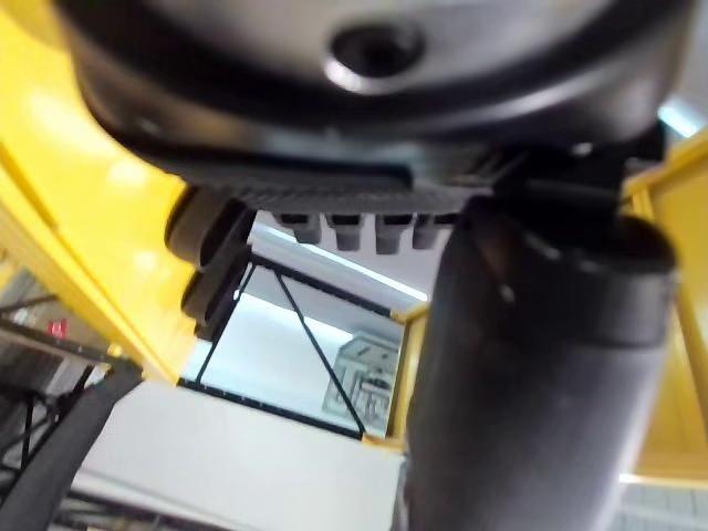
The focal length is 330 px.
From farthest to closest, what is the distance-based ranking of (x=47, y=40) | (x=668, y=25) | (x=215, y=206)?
1. (x=215, y=206)
2. (x=47, y=40)
3. (x=668, y=25)

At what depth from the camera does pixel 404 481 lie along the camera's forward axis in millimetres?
84

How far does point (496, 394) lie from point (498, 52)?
4.8 cm

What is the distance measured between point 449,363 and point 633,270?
3.1 cm

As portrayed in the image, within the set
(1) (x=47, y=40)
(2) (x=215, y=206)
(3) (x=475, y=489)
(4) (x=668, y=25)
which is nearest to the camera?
(4) (x=668, y=25)

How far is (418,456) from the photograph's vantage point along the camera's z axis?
72 mm

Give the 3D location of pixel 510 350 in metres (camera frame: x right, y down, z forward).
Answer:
(0.022, 0.010, 0.051)

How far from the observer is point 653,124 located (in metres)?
0.046

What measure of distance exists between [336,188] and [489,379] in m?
0.042

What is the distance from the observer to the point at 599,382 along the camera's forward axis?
47mm

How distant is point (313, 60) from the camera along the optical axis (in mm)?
41

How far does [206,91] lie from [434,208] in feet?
0.148

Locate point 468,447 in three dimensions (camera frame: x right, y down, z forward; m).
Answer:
(0.018, 0.029, 0.059)

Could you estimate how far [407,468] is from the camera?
0.079 meters

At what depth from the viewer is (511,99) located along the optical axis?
0.042m

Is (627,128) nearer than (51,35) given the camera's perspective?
Yes

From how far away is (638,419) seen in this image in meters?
0.050

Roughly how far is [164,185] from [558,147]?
0.386 meters

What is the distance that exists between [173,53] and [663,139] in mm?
68

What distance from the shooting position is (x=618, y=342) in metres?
0.046

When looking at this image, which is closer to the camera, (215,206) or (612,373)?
(612,373)

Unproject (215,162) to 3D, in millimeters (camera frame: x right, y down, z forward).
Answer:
(-24, -19, 52)

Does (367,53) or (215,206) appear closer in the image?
(367,53)
